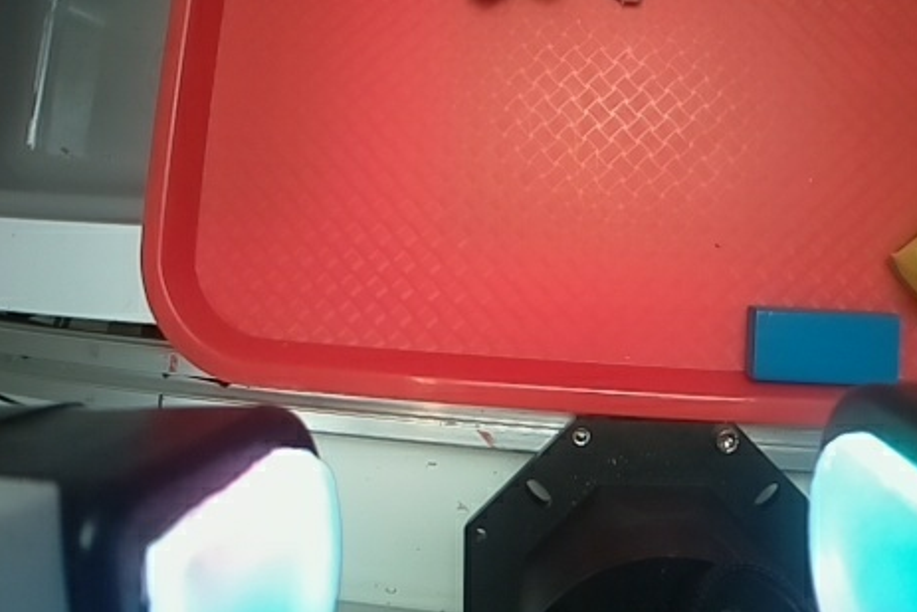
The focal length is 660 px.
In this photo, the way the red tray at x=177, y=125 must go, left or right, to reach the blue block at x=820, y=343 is right.
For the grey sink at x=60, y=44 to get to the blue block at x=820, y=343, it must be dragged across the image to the right.
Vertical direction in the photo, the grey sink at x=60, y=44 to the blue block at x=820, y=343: down.
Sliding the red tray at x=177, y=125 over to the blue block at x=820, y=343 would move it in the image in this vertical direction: down.
